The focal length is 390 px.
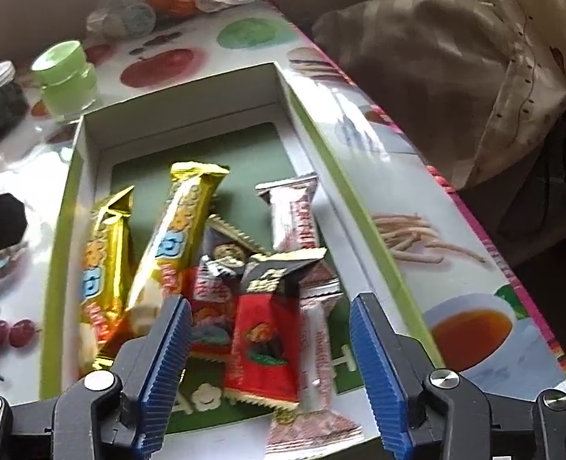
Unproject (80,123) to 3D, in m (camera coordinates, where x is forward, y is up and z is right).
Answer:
(0.239, 0.072, -0.140)

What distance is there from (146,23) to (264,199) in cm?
38.2

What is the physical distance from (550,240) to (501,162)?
0.23 meters

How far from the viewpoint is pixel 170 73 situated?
354 millimetres

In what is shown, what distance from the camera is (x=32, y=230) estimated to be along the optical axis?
9.15 inches

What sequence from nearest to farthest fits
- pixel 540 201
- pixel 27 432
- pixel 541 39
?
1. pixel 27 432
2. pixel 541 39
3. pixel 540 201

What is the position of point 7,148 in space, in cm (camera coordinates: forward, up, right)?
(31.3, 7.6, -27.2)

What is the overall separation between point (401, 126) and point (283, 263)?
0.47 meters

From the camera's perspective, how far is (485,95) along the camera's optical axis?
18.39 inches

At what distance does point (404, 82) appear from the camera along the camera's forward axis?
52.2 cm

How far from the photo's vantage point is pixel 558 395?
2.67 inches

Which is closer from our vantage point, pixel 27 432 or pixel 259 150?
pixel 27 432

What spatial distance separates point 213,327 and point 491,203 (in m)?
0.52

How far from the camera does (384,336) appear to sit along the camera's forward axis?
96 millimetres

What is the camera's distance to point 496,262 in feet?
0.59

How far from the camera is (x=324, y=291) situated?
6.31 inches

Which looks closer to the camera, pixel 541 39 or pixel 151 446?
pixel 151 446
